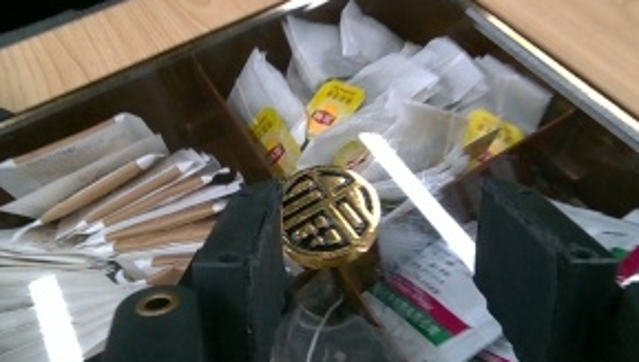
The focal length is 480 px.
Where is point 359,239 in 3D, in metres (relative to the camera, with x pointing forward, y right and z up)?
(0.137, 0.011, -0.017)

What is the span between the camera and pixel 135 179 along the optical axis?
212 mm

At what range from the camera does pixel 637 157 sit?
7.12 inches

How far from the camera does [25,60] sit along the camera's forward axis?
0.32 meters

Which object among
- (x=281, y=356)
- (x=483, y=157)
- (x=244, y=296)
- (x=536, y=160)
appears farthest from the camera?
(x=536, y=160)

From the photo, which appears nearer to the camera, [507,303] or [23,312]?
[507,303]

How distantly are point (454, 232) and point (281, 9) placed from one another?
13.6 centimetres

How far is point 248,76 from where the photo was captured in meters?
0.23

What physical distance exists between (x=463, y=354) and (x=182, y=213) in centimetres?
11.6

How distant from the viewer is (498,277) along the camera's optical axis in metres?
0.09

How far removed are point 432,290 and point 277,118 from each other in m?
0.10

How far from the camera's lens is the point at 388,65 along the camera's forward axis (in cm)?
22.5

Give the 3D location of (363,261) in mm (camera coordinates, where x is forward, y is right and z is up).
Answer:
(176, 16, -30)

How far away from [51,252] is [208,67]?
0.345 feet

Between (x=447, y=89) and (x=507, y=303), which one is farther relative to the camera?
(x=447, y=89)

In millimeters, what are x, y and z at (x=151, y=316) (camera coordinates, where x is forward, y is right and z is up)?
(64, -22, -18)

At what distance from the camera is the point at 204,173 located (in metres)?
0.21

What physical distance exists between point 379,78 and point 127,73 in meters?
0.11

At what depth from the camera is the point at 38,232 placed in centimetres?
19.8

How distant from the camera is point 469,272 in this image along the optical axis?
0.18 meters

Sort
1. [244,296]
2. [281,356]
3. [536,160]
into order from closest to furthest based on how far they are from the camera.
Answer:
[244,296] < [281,356] < [536,160]

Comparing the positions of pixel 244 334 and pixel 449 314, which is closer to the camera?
pixel 244 334

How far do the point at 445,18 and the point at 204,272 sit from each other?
210 millimetres
